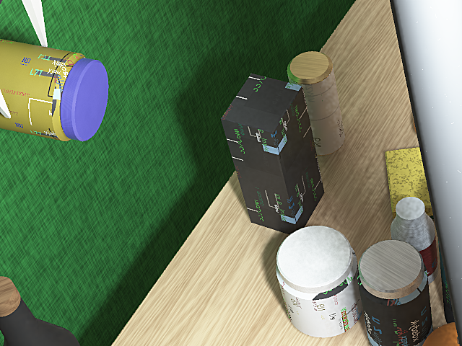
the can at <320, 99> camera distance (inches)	50.4
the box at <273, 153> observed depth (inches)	46.3
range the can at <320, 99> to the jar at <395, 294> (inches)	12.2
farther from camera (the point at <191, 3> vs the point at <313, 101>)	point at <191, 3>
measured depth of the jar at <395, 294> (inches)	41.4
